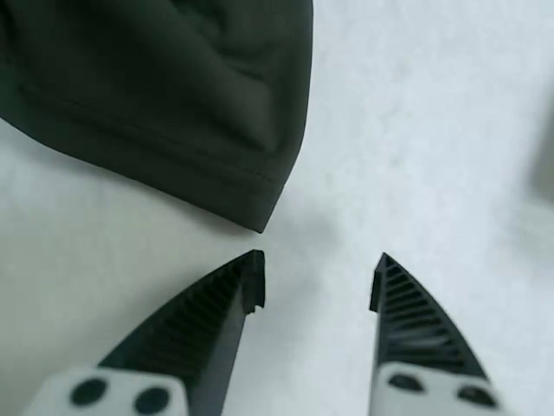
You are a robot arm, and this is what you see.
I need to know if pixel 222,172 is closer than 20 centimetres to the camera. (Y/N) Y
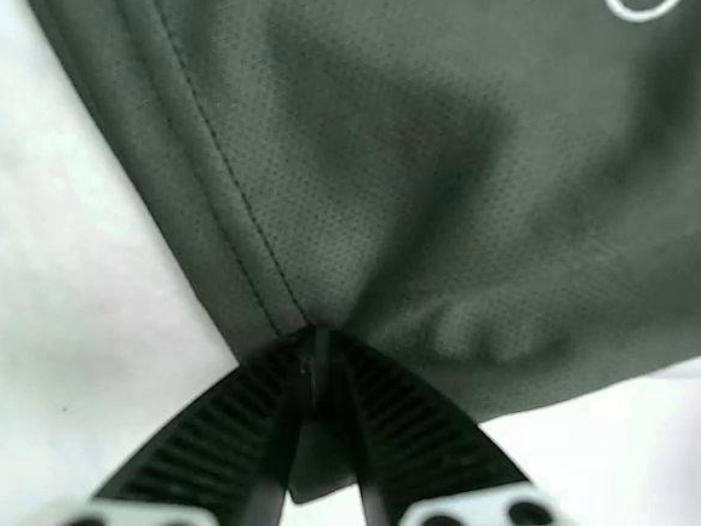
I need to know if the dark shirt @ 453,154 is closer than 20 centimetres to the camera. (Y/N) Y
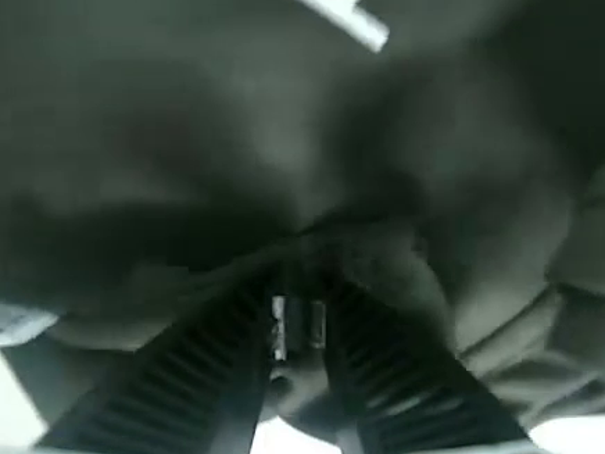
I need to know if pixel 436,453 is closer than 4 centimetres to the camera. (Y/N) N
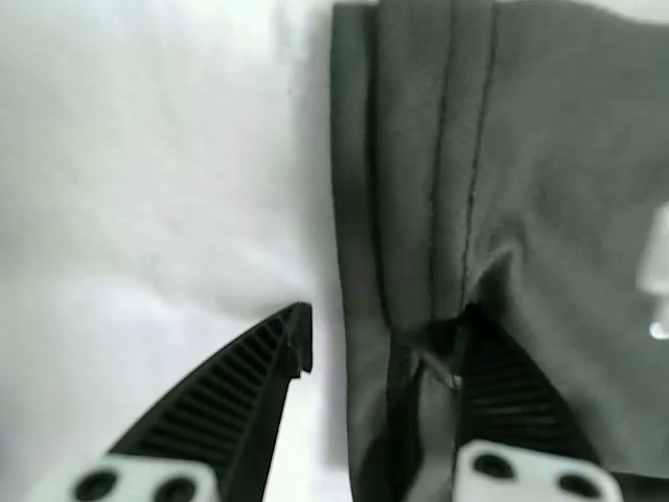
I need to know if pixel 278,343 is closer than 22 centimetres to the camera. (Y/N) Y
